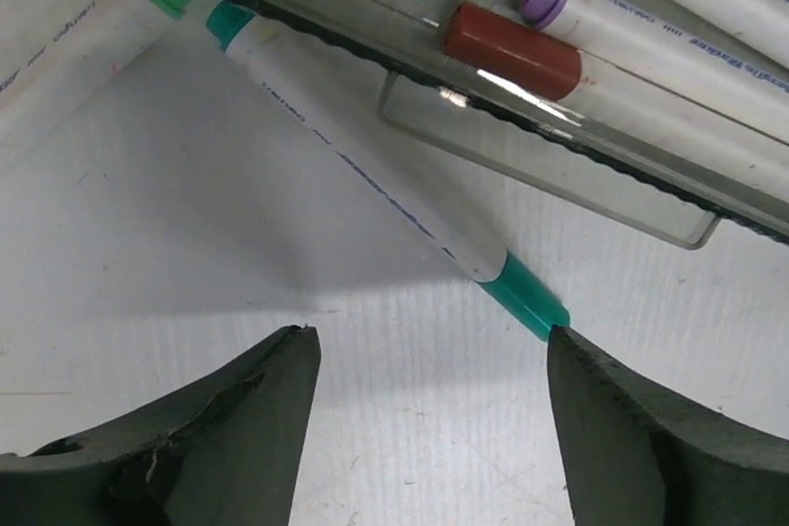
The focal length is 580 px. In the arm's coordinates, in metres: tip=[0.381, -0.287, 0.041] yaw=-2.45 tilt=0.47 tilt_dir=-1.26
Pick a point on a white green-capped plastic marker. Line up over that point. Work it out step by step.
White green-capped plastic marker: at (118, 24)
Spot straight below the gripper: (418, 301)
Offset right in the image ~ -0.067 m
Offset up in the image ~ 0.075 m
Image right, in the arm's axes = (cos(yaw), sin(yaw)) = (cos(-2.45), sin(-2.45)) = (-0.770, -0.638)
Image up, in the arm's axes = (-sin(yaw), cos(yaw)) = (0.638, -0.770)
Move = offset right * image right + offset up * image up = -0.067 * (-0.770, -0.638) + 0.075 * (0.638, -0.770) = (0.099, -0.015) m
Goal = tip + move = (0.381, -0.287) + (0.099, -0.015) = (0.480, -0.302) m
Length of the move = sqrt(0.099**2 + (-0.015)**2) = 0.100 m
Lined up already (within 0.02 m)? 0.100 >= 0.02, so no
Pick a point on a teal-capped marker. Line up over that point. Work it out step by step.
Teal-capped marker: at (372, 150)
Spot straight below the gripper: (418, 301)
Offset right in the image ~ -0.012 m
Offset up in the image ~ 0.045 m
Image right, in the arm's axes = (cos(yaw), sin(yaw)) = (cos(-2.45), sin(-2.45)) = (-0.770, -0.638)
Image up, in the arm's axes = (-sin(yaw), cos(yaw)) = (0.638, -0.770)
Move = offset right * image right + offset up * image up = -0.012 * (-0.770, -0.638) + 0.045 * (0.638, -0.770) = (0.038, -0.027) m
Goal = tip + move = (0.381, -0.287) + (0.038, -0.027) = (0.419, -0.314) m
Length of the move = sqrt(0.038**2 + (-0.027)**2) = 0.047 m
Lined up already (within 0.02 m)? 0.047 >= 0.02, so no
